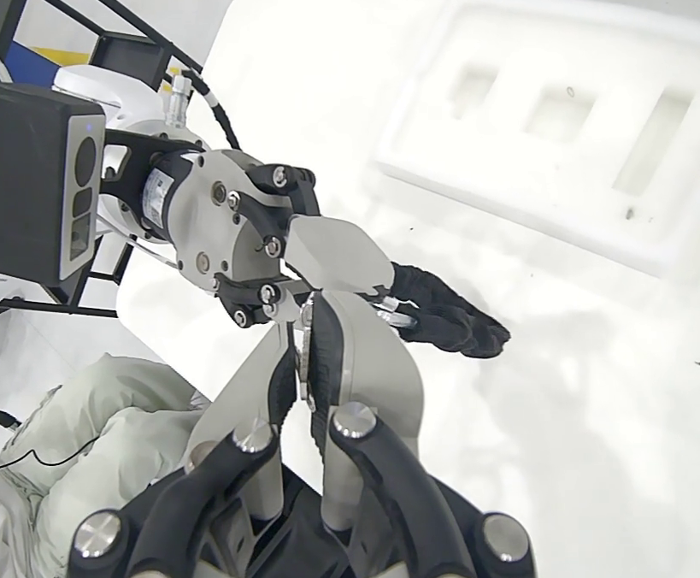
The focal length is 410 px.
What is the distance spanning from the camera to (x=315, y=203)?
8.11 inches

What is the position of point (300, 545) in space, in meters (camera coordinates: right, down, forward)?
(-0.106, 0.537, 0.796)

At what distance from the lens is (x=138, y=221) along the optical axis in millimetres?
251

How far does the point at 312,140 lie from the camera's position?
0.556m

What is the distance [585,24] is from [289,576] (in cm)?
97.3

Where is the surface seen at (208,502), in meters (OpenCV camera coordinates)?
(-0.026, 0.039, 0.069)

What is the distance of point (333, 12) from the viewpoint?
564 mm

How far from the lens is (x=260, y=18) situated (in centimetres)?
62.7

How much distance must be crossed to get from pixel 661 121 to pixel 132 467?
0.974m

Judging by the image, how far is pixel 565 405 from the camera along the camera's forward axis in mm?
388

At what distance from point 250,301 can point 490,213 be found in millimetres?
315

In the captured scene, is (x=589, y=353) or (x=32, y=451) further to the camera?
(x=32, y=451)

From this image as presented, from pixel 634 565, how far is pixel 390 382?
411mm

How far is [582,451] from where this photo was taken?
0.376m

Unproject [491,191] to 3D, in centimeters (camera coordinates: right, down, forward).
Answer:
(13.6, -9.4, 41.6)

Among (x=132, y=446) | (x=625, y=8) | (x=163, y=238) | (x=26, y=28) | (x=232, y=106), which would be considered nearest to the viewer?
(x=163, y=238)

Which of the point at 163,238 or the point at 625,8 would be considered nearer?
the point at 163,238

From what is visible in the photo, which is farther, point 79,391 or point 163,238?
point 79,391

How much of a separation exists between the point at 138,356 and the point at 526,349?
1522 millimetres

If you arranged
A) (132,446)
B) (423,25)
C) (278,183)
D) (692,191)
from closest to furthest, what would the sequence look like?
(278,183)
(692,191)
(423,25)
(132,446)

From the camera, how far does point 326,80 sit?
1.825ft

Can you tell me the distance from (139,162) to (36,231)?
104mm

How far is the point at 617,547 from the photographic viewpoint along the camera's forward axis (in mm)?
350
